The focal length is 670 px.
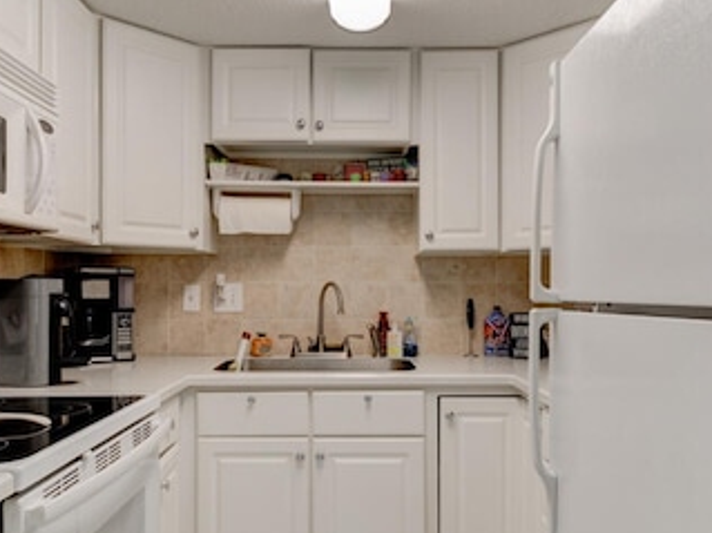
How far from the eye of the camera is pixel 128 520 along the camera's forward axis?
1.55 m

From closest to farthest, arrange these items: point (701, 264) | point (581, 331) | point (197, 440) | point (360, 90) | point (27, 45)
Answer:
1. point (701, 264)
2. point (581, 331)
3. point (27, 45)
4. point (197, 440)
5. point (360, 90)

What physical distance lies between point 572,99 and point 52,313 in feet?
5.14

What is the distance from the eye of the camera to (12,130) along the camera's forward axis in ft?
5.25

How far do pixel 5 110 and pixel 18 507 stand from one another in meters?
0.94

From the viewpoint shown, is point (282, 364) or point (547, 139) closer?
point (547, 139)

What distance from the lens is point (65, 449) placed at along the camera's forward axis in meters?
1.22

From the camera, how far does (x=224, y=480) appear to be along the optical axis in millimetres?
2267

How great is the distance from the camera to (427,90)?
8.80 ft

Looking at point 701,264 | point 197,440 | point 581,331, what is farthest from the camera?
point 197,440

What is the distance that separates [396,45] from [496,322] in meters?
1.22

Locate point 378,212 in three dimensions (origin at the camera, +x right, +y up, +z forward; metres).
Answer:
(0.10, 0.23, 2.98)

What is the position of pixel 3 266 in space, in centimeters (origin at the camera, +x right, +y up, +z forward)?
(-124, 0, 237)

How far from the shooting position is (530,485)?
219 centimetres

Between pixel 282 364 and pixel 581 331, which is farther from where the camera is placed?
pixel 282 364

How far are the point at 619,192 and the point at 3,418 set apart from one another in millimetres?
1316

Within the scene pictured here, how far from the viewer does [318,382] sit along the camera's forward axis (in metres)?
2.29

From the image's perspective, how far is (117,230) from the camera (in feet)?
7.99

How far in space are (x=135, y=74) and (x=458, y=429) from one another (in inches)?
68.3

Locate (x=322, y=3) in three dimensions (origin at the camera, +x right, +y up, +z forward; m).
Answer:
(-0.11, 0.89, 2.31)

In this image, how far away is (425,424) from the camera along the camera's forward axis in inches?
90.8

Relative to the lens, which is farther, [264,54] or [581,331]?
[264,54]

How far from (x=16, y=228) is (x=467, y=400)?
1509 mm
